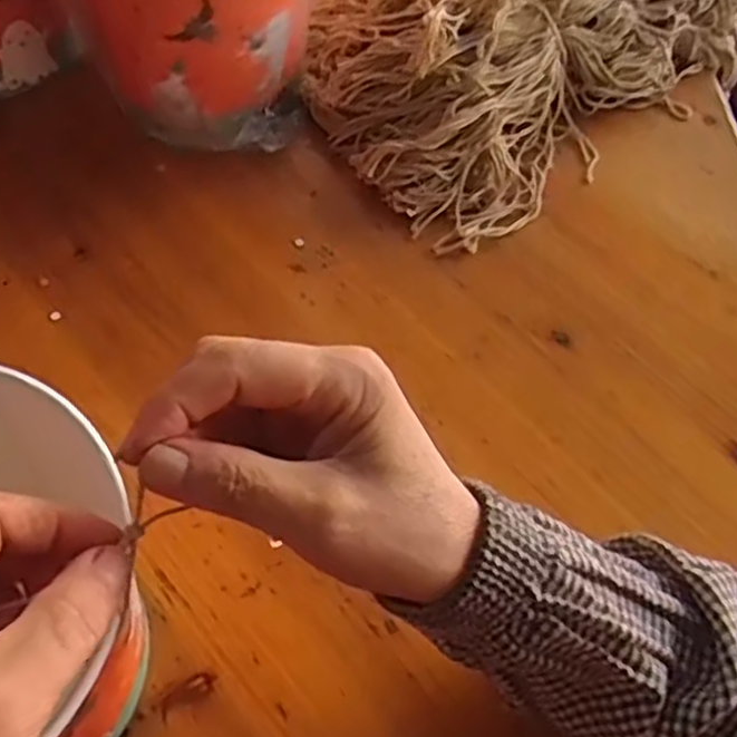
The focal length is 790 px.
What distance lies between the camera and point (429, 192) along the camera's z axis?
0.505 metres

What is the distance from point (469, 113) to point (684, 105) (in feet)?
0.594

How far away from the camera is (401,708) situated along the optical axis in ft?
1.192

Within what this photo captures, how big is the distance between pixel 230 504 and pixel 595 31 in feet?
1.486

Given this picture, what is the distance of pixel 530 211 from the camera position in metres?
0.515

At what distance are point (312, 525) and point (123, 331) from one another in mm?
273

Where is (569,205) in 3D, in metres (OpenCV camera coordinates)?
(0.129, -0.105, 0.519)

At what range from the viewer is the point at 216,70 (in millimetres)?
474

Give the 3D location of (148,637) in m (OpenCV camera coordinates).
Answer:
(-0.104, 0.127, 0.372)

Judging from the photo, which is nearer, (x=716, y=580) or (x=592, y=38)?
(x=716, y=580)

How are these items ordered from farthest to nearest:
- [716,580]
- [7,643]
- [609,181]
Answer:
1. [609,181]
2. [716,580]
3. [7,643]

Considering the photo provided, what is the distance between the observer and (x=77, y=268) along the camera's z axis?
1.567 ft

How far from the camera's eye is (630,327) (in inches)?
18.87

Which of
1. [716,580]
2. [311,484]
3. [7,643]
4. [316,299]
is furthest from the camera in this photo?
[316,299]

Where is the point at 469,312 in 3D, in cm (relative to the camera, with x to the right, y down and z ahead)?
(6.0, -3.3, 47.8)

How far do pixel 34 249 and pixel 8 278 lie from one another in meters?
0.025

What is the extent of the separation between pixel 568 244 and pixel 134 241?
0.892 ft

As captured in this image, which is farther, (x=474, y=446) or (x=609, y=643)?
(x=474, y=446)

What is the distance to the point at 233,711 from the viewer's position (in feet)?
1.175

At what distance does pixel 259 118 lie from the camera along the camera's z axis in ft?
1.715

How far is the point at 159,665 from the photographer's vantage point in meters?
0.366

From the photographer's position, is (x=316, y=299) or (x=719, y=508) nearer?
(x=719, y=508)

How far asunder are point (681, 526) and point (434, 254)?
0.210 meters
